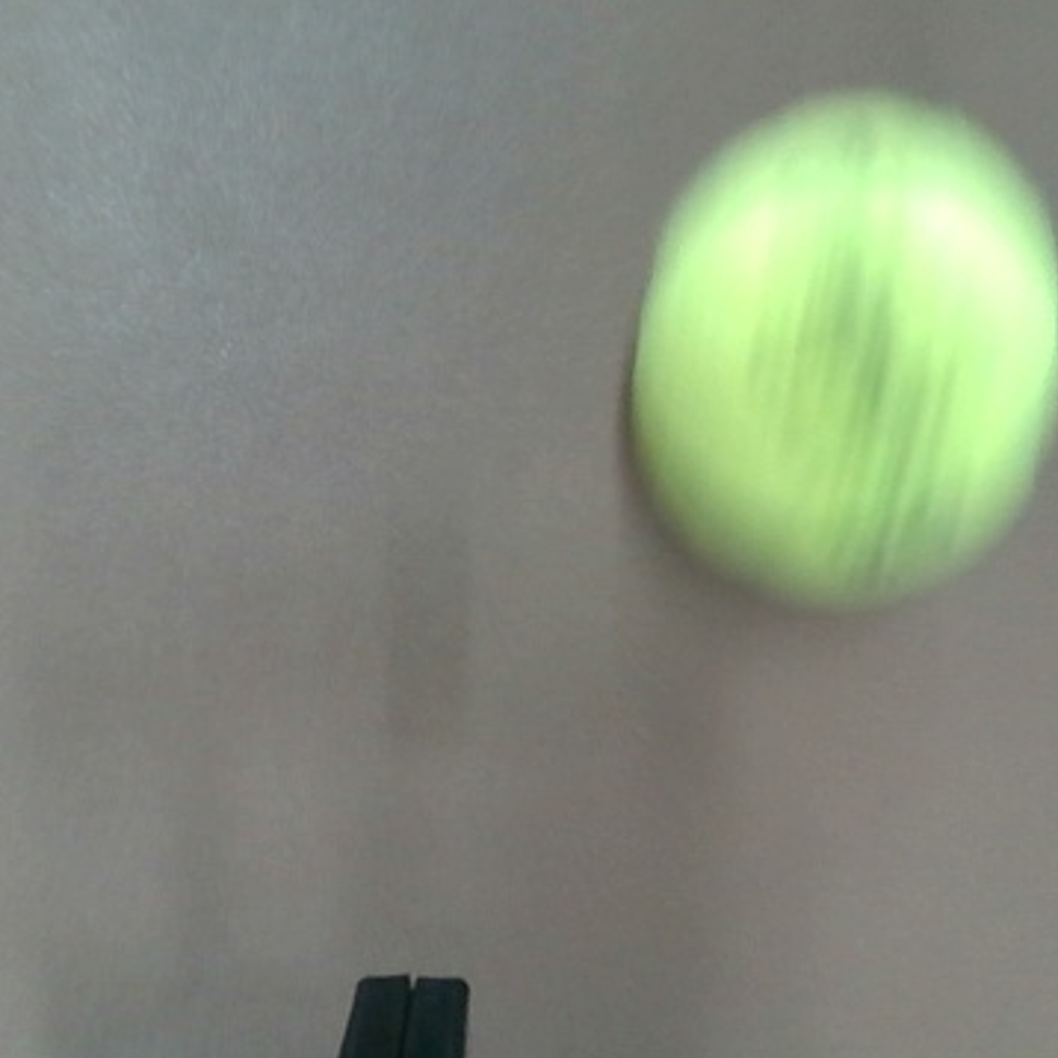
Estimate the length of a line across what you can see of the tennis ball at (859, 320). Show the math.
True size ~ 10.3 cm
Edges: (790, 599), (914, 103)
Size in pixels = sqrt((914 - 790)**2 + (599 - 103)**2) = 511 px
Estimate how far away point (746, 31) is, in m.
0.223
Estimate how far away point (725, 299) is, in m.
0.199
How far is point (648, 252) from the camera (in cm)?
22.3
